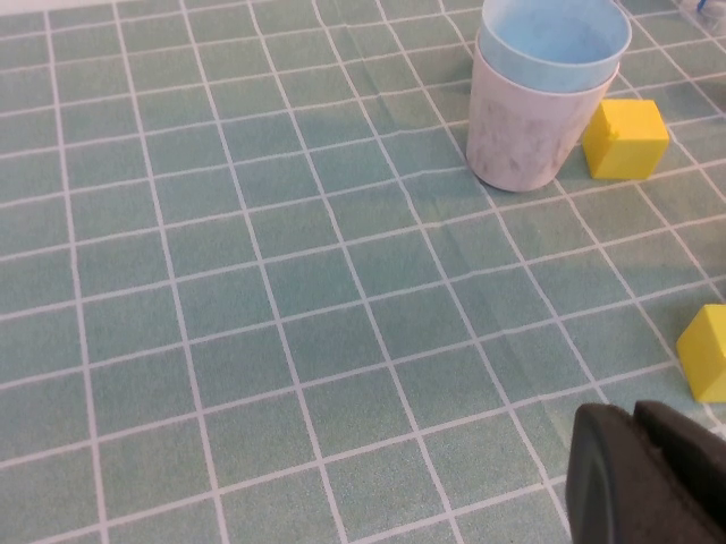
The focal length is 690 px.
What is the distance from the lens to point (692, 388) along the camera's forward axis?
0.348 meters

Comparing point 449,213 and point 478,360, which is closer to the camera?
point 478,360

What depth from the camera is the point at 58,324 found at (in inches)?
13.83

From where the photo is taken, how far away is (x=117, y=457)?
312 millimetres

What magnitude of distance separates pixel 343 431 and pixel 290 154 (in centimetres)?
18.9

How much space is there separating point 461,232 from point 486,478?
147 mm

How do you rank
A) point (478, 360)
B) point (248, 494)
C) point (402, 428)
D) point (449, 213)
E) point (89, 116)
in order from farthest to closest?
point (89, 116) > point (449, 213) > point (478, 360) > point (402, 428) > point (248, 494)

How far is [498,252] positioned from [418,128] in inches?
4.37

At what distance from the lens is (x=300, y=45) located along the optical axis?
19.72 inches

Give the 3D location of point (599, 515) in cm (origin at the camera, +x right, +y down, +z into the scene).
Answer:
(3.3, 3.4, 10.0)

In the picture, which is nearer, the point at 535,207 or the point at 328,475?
the point at 328,475

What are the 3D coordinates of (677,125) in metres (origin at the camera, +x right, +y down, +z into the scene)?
(0.211, -0.105, 0.472)

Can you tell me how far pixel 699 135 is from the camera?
0.467 metres

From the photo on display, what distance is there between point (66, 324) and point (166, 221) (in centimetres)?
8.1

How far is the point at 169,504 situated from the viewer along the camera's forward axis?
30.1 centimetres

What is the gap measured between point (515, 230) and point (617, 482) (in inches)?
12.89

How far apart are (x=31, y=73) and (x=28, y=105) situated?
34 millimetres

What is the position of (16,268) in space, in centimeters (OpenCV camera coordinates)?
(-18.6, -0.6, 37.1)

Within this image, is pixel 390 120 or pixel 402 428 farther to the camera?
pixel 390 120

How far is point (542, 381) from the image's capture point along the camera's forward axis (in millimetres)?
348

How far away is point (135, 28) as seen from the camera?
0.500 meters

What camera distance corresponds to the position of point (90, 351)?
1.126 feet

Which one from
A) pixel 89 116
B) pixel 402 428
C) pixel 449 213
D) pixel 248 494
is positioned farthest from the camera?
pixel 89 116
